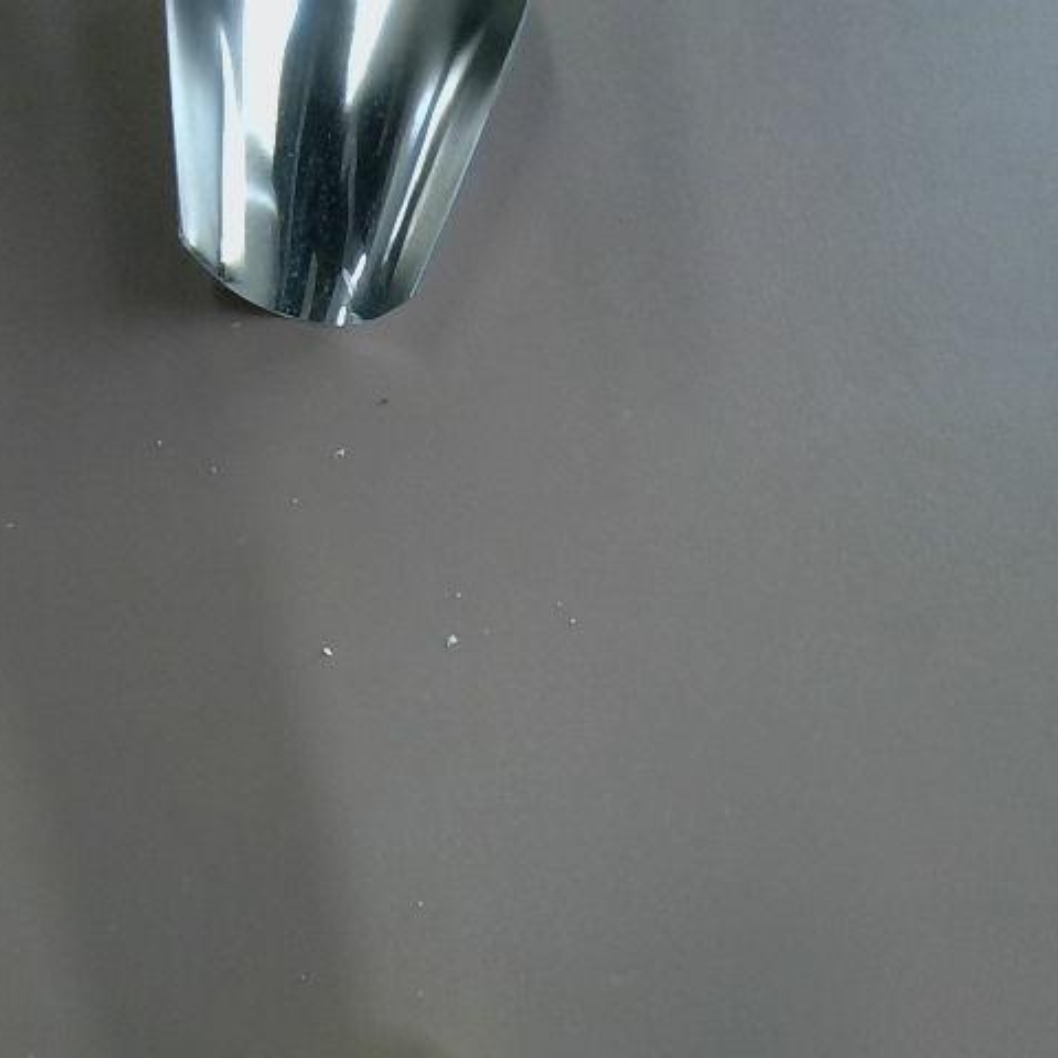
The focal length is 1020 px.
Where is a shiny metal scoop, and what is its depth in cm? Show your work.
Pixel: (338, 144)
Endpoints: (175, 164), (470, 164)
Apparent span = 470 - 175 = 295 px
Physical span ≈ 8.1 cm
Distance from the camera = focal length · physical span / apparent span = 1020 · 8.1 / 295 = 28.0 cm
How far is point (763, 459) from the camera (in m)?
0.312
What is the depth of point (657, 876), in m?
0.328
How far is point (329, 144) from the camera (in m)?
0.285
